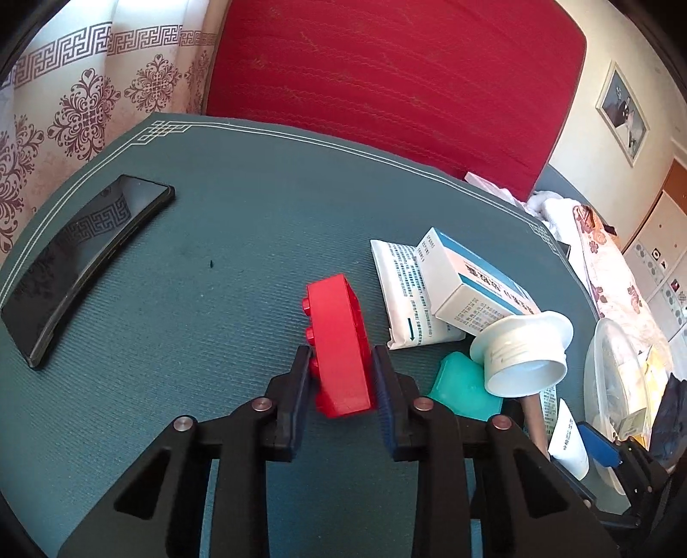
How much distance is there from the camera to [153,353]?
0.10m

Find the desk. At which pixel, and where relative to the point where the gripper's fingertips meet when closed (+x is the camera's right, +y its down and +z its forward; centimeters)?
(241,241), offset (-6.5, -6.6, 3.7)

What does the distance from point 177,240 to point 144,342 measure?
75 millimetres

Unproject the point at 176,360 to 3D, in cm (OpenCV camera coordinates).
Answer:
(-7.8, 3.5, 10.7)

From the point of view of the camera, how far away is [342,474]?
9.7 centimetres

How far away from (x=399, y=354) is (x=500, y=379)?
0.199ft

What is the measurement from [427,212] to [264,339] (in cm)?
22.5

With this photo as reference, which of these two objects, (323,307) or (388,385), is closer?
(388,385)

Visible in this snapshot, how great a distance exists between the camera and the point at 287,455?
6.4cm

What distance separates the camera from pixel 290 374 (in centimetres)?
9.5

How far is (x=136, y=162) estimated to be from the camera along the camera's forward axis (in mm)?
194

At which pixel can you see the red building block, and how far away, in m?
(339,344), 0.108 m

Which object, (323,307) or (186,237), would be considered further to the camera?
(186,237)

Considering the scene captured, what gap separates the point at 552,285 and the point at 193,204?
0.43 meters

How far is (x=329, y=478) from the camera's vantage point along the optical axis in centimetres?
9.5

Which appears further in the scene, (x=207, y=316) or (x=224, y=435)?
(x=207, y=316)

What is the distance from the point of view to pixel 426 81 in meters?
0.77

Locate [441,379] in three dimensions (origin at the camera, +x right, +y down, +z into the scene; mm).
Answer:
(56, 50, 130)

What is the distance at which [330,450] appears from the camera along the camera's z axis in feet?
0.34
